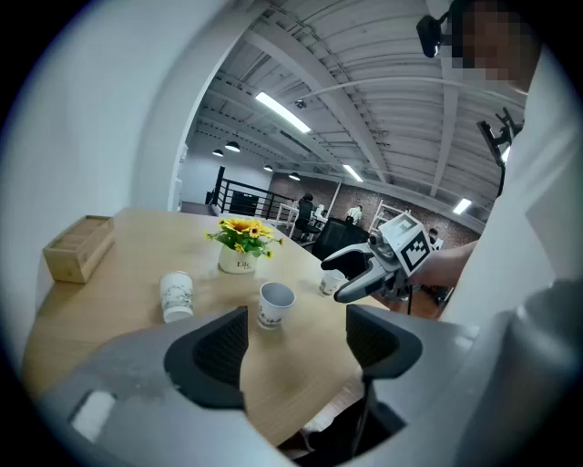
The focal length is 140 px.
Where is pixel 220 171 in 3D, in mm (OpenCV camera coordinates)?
(-2224, -1941, 3716)

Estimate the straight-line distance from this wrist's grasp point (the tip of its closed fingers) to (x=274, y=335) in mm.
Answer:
222

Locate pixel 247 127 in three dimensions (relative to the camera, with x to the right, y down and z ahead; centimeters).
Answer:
(-160.4, -375.7, 393.0)

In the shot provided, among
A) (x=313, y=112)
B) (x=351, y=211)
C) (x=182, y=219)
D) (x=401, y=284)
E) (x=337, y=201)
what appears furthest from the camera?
(x=337, y=201)

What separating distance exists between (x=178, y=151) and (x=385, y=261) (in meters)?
1.378

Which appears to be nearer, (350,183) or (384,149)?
(384,149)

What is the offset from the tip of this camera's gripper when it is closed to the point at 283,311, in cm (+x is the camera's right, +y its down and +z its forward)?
(-2.7, 9.5, 13.7)

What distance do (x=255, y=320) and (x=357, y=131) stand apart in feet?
10.122

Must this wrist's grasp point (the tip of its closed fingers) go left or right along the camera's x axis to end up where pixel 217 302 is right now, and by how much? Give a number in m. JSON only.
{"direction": "left", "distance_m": 0.187}

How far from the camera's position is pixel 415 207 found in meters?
3.439

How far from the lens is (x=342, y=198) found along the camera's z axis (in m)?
4.954

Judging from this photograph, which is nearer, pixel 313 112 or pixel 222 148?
pixel 313 112

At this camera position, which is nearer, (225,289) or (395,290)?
(395,290)

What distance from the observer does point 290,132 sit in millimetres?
3281

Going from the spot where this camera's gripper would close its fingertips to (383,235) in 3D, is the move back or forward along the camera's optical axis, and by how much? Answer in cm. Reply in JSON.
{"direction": "forward", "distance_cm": 11.5}

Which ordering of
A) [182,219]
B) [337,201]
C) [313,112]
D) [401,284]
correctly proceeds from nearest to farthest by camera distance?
[401,284] < [182,219] < [313,112] < [337,201]

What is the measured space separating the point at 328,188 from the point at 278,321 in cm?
545.5

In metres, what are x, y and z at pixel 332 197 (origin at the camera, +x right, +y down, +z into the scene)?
(1.502, -1.437, 5.026)

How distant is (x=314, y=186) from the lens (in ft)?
17.731

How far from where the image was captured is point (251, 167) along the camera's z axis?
5663mm

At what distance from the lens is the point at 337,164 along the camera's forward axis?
164.66 inches

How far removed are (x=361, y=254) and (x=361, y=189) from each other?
5.193 metres

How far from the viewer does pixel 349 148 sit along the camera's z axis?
3332 millimetres

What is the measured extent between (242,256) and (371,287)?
338 millimetres

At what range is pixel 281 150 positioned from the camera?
485.2 centimetres

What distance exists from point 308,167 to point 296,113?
2.854m

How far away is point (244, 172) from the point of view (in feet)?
18.338
